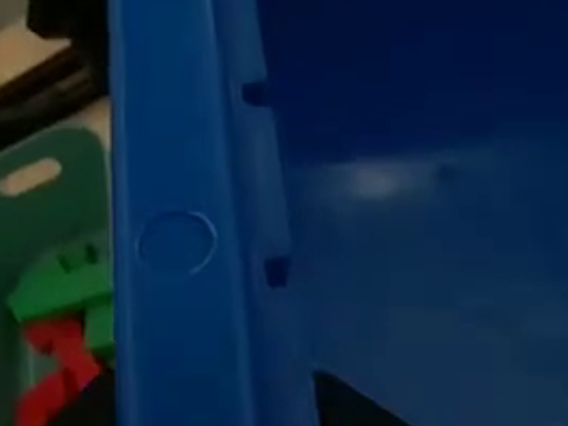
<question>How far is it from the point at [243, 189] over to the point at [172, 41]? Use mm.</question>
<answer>From the point at [243, 189] to the point at [172, 41] it is 27mm.</answer>
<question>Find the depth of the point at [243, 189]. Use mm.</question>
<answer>Judging by eye, the point at [243, 189] is 100mm from the camera.</answer>
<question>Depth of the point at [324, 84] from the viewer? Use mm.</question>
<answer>Relative to the camera, the point at [324, 84] sits at a depth of 243mm.</answer>
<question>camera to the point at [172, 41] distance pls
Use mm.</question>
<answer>The point at [172, 41] lies at roughly 109mm from the camera.</answer>
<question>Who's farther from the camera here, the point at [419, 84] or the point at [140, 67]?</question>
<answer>As for the point at [419, 84] and the point at [140, 67], the farther away is the point at [419, 84].</answer>
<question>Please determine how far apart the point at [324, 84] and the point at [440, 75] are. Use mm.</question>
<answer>The distance from the point at [324, 84] to the point at [440, 75] is 38mm.</answer>
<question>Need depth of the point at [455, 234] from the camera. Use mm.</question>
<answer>Measured from the camera, the point at [455, 234] is 218mm away.</answer>
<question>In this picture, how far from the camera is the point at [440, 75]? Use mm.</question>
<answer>The point at [440, 75] has a depth from the camera of 249mm.</answer>
